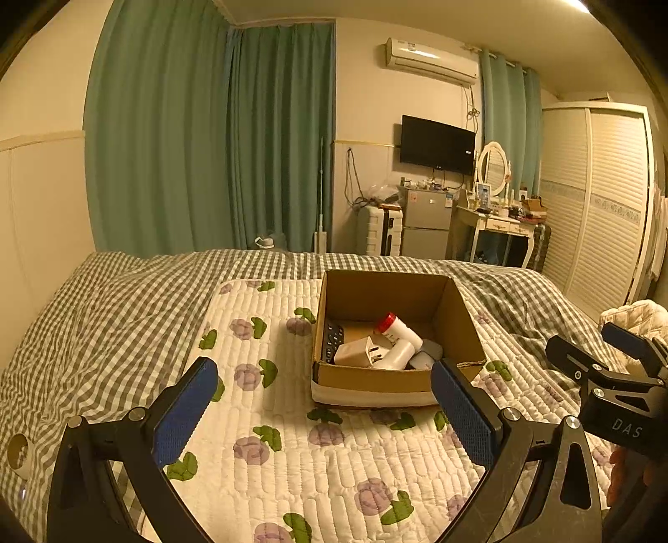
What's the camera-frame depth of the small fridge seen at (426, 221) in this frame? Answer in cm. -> approximately 182.1 centimetres
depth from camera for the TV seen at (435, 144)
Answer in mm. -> approximately 1832 millimetres
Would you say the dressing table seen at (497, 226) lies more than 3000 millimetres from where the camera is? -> nope
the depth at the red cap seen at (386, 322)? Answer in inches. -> approximately 15.2 inches
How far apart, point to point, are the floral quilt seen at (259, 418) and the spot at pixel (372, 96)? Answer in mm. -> approximately 2367 millimetres
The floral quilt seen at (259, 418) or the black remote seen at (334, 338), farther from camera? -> the black remote
